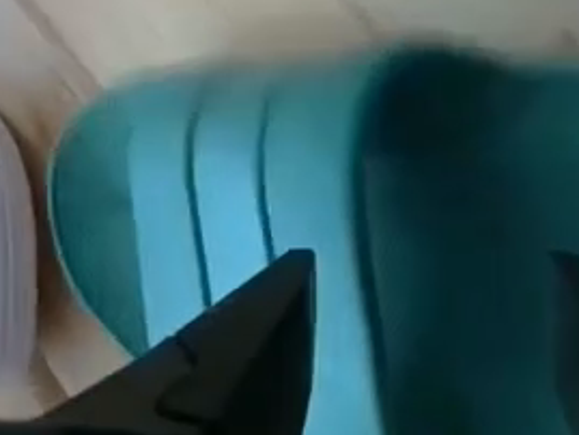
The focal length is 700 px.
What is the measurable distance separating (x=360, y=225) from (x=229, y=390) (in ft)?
0.244

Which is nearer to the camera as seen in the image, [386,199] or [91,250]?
[386,199]

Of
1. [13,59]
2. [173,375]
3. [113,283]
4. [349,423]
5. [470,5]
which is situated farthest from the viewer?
[13,59]

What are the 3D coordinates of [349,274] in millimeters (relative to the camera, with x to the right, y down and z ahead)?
(12, 11, 135)

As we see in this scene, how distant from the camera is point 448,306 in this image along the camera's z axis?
169 mm

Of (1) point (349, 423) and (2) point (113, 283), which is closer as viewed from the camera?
(1) point (349, 423)

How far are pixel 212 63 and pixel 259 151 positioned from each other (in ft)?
0.253

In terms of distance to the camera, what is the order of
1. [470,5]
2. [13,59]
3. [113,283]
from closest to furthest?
[470,5] < [113,283] < [13,59]

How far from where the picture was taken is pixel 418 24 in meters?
0.174

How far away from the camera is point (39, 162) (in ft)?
0.852

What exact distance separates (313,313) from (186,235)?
0.064 m

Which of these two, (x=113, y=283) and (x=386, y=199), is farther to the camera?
(x=113, y=283)

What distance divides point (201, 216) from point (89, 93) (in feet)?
0.349

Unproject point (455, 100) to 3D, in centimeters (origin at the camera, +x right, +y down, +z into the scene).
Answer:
(3.9, -2.7, 15.9)

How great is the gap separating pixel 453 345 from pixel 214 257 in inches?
2.46

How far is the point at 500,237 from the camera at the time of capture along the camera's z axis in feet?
0.532

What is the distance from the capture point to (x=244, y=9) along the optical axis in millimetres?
203

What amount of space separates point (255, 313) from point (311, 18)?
129 mm

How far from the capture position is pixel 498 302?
6.50 inches

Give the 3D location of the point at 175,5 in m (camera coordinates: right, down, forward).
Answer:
(-0.035, -0.065, 0.216)

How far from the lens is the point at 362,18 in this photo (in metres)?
0.183

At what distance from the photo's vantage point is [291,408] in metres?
0.088

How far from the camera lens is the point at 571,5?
153 millimetres
